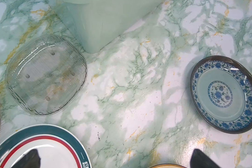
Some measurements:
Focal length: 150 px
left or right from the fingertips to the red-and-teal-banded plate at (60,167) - Left
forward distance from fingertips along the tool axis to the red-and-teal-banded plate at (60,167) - 0.108m
